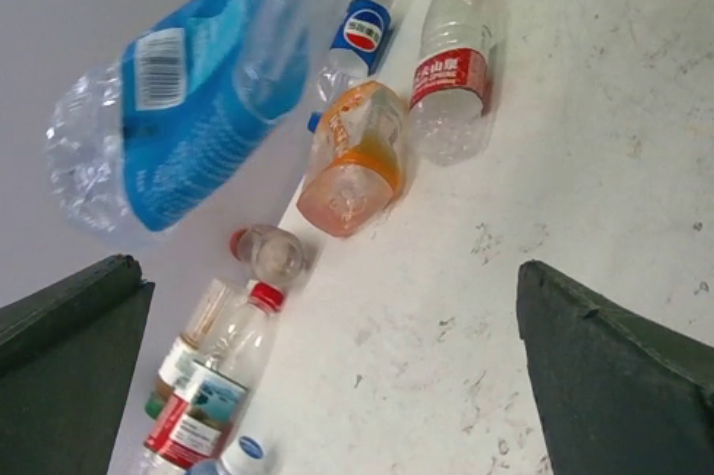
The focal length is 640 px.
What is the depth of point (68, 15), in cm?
65.1
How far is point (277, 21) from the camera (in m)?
0.159
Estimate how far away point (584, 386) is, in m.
0.105
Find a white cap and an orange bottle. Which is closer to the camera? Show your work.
White cap: at (242, 461), depth ~ 52.3 cm
Orange bottle: at (354, 177), depth ~ 57.7 cm
Comparison: 52.3 < 57.7
Closer to the camera: white cap
